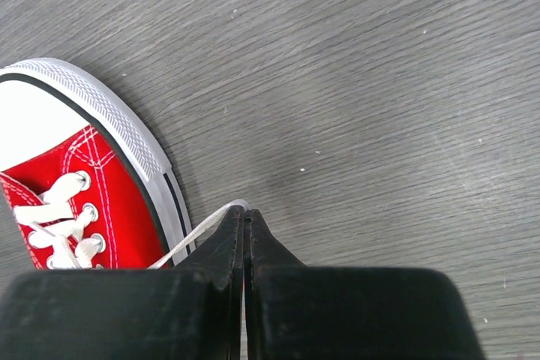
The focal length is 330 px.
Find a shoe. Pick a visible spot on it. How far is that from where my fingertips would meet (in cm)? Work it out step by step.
Where the fingertips would meet: pixel (244, 218), depth ≈ 14.9 cm
Shoe: pixel (85, 175), depth ≈ 15.7 cm
Ahead = object depth − fingertip depth = 15.7 − 14.9 = 0.8 cm
Right of the fingertips ≈ -7.8 cm
Down from the fingertips ≈ -1.9 cm
Total distance = √(ahead² + right² + down²) = √(0.8² + (-7.8)² + (-1.9)²) = 8.1 cm
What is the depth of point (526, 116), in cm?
13.4
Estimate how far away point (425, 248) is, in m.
0.15
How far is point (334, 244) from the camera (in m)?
0.17
